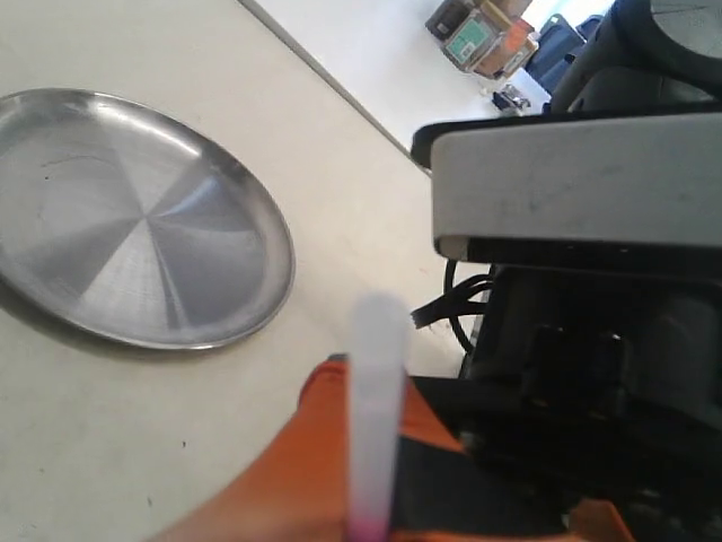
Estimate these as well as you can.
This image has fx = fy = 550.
Would you say pixel (33, 305) is behind pixel (464, 34), depth-wise, from the camera's view?
no
Which of the two, pixel (486, 36) or pixel (90, 279), is further from the camera? Answer in a sentence.
Pixel (486, 36) is the farther one.
What distance separates pixel (343, 435) from the camera? Answer in a sentence.
Its depth is about 82 millimetres.
Which is nearer to us in this shot, pixel (248, 134) or pixel (493, 95)? Answer in a sentence.
The closer one is pixel (248, 134).
What is the Euclidean distance between pixel (493, 95) and pixel (33, 305)? Tell me briefly.
About 1466 millimetres.
Let me check the distance from pixel (464, 34) to pixel (486, 36). Tell me briefly.
Just about 63 millimetres.
